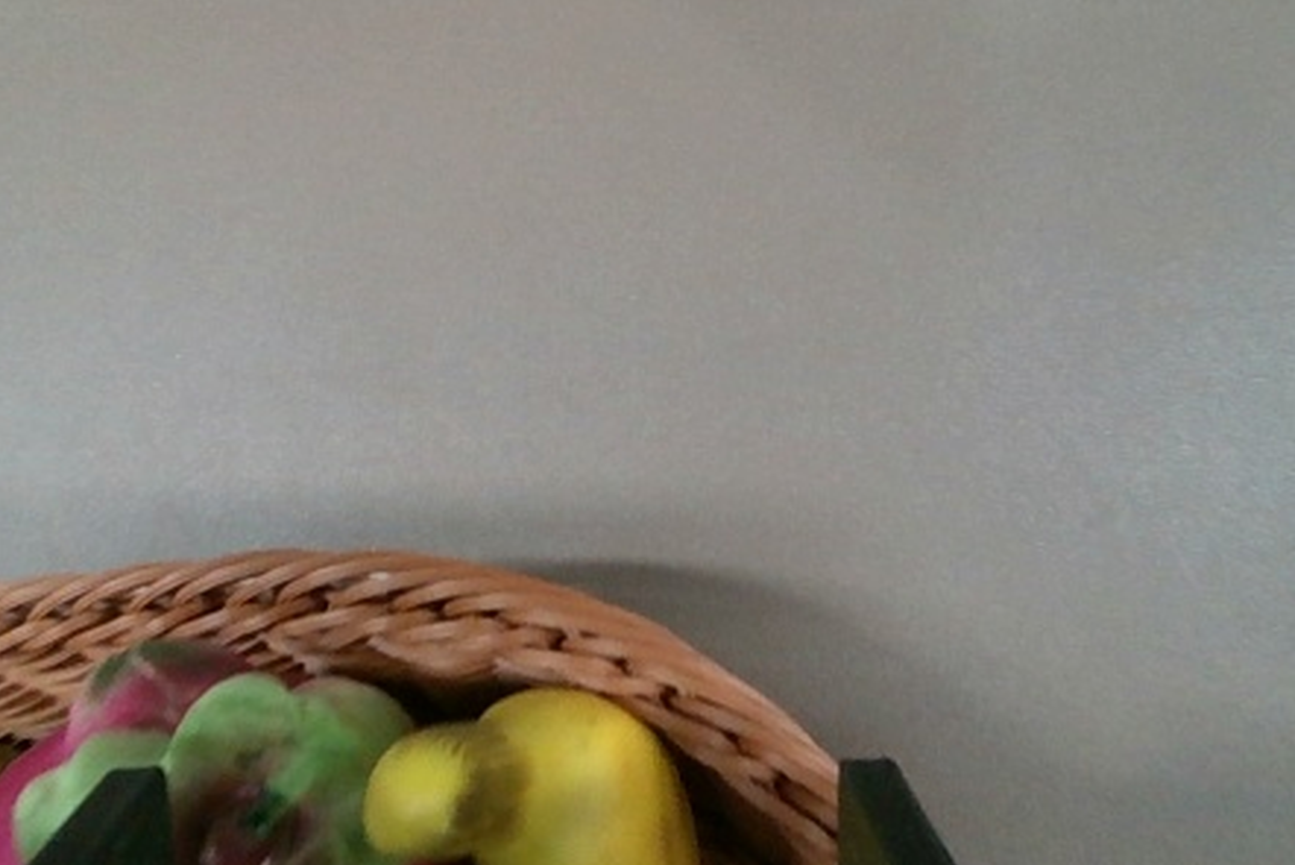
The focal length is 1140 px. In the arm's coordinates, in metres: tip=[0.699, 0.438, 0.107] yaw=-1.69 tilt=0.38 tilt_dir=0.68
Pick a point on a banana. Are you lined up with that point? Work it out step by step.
Banana: pixel (558, 793)
Spot straight below the gripper: (506, 787)
Error right in the image ≈ 0.002 m
Error up in the image ≈ -0.005 m
Image right, in the arm's axes = (cos(yaw), sin(yaw)) = (cos(-1.69), sin(-1.69)) = (-0.119, -0.993)
Image up, in the arm's axes = (-sin(yaw), cos(yaw)) = (0.993, -0.119)
Move = error right × image right + error up × image up = 0.002 × (-0.119, -0.993) + (-0.005) × (0.993, -0.119) = (-0.005, -0.001) m
Goal = tip + move = (0.699, 0.438) + (-0.005, -0.001) = (0.694, 0.437) m
Length of the move = √((-0.005)² + (-0.001)²) = 0.005 m
Lined up (within 0.02 m)? 0.005 < 0.02, so yes
